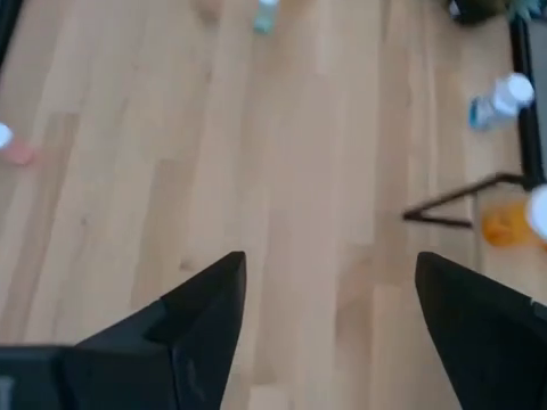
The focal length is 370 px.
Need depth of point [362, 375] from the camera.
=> around 42.8 centimeters
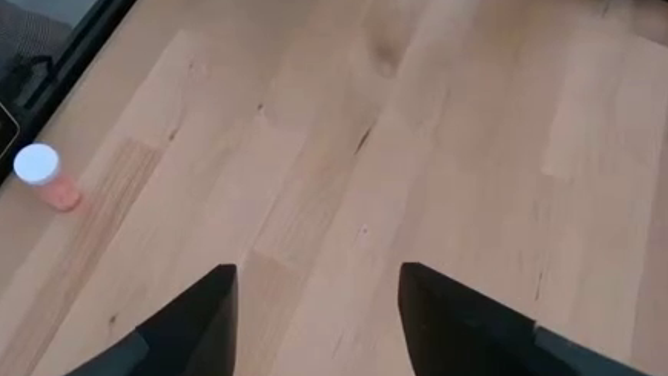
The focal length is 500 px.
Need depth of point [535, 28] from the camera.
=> around 49.4 centimeters
